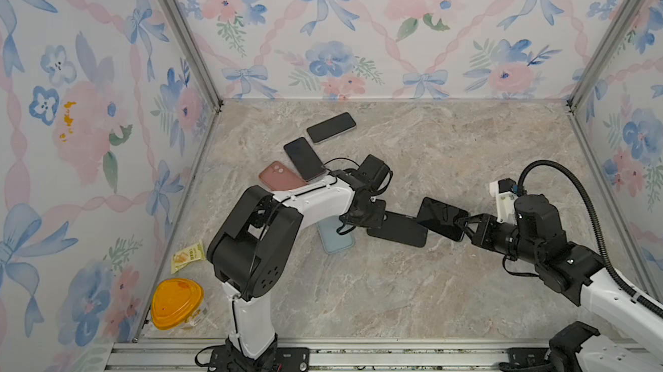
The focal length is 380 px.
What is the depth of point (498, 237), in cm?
71.3
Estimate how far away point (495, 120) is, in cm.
119.1
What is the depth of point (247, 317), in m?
0.557
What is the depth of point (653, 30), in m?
0.935
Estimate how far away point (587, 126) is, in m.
1.217
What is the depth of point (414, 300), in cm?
84.4
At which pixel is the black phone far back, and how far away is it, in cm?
(324, 130), 115.0 cm
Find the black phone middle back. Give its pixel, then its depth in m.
(308, 163), 1.086 m
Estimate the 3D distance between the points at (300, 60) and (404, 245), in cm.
62.5
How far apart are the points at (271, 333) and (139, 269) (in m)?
0.415
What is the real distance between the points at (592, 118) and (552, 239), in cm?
73.2
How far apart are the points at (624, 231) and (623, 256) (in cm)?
9.0
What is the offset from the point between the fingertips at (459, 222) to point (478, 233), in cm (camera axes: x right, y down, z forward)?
1.6, 0.2, -9.3
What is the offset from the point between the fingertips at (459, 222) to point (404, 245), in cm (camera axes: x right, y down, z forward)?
-10.9, 8.1, 11.1
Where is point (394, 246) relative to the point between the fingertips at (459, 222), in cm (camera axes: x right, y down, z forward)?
-13.6, 8.3, 10.3
